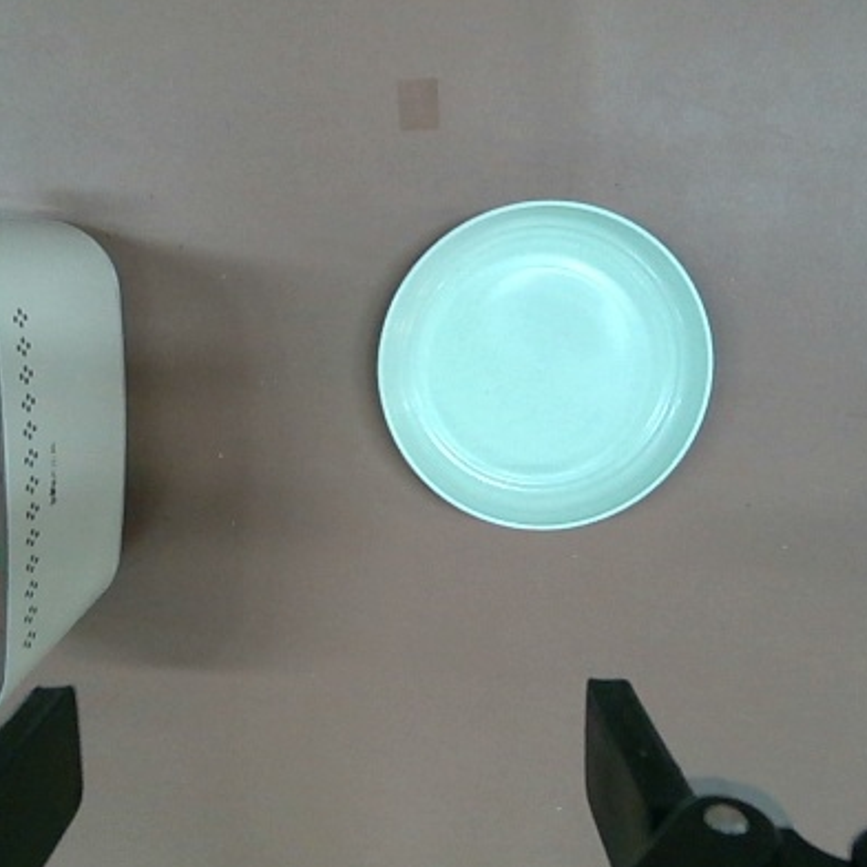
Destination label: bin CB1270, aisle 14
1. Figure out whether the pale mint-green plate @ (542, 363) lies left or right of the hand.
right
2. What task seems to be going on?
The open gripper may be about to handle something near the plate or the white appliance, but the exact task isn't clear.
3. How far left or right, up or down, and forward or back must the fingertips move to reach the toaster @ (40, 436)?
15.9 centimeters to the left, 1.3 centimeters up and 24.9 centimeters forward
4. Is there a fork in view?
No, there is no fork in view.
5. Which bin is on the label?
Bin CB1270
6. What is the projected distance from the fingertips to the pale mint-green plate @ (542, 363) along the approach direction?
~36.8 centimeters
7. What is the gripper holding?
Nothing
